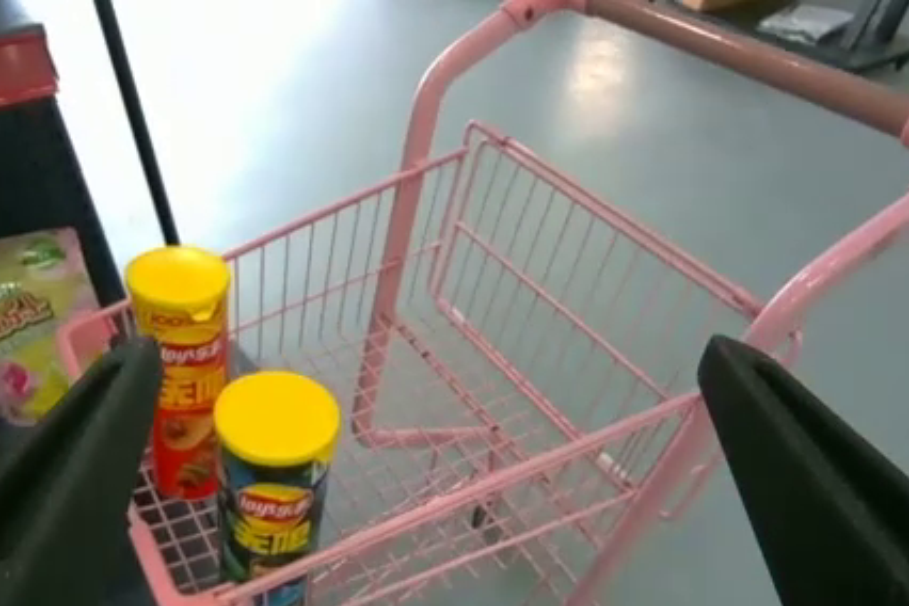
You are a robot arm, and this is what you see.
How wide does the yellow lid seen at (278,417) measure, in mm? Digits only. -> 66
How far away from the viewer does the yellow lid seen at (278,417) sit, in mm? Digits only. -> 373
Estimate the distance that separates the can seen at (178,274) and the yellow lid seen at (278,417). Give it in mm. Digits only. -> 159
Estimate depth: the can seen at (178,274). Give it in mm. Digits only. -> 473
